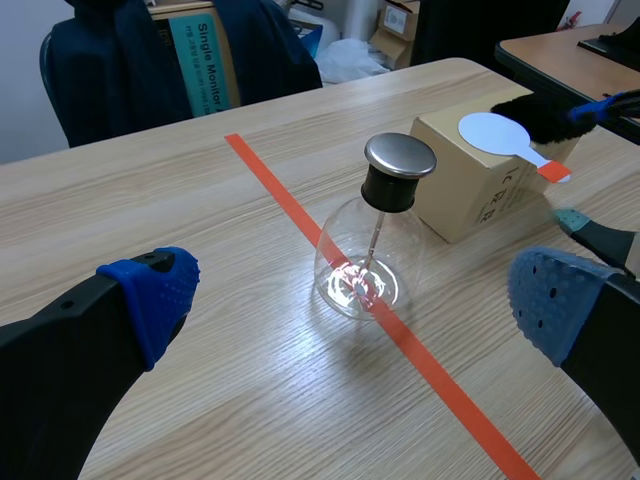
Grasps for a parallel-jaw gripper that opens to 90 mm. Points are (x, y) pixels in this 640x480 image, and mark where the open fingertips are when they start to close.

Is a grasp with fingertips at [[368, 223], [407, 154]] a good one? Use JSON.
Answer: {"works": true}

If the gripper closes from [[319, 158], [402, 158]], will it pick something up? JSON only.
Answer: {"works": false, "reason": "slips"}

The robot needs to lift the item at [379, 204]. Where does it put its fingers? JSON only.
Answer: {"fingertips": [[340, 171], [444, 208]]}

